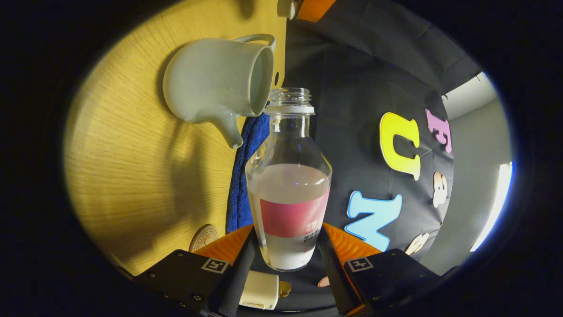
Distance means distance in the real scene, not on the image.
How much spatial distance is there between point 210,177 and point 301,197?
5.87 inches

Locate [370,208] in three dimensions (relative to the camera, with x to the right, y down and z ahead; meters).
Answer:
(0.357, 0.228, 0.495)

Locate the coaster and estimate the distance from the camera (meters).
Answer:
(203, 237), 0.155 meters

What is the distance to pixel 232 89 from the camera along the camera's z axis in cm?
6.9

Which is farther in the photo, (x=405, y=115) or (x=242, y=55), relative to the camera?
(x=405, y=115)

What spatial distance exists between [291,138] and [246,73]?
0.050 metres

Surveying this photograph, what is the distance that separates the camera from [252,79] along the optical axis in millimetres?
113

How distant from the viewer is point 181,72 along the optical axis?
0.191 ft

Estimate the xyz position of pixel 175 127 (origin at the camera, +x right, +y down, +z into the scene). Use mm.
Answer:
(-91, -31, 103)

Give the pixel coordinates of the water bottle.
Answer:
(289, 193)

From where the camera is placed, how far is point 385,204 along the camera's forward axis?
1.629ft

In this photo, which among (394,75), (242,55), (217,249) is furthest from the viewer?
(394,75)

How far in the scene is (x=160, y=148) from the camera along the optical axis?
8.9cm

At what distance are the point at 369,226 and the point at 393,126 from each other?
53.7 centimetres

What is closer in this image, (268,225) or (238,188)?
(268,225)

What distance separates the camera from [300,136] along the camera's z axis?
0.295 ft

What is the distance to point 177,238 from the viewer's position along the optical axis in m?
0.107

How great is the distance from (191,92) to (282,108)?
0.057 meters

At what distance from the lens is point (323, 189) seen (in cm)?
8.5
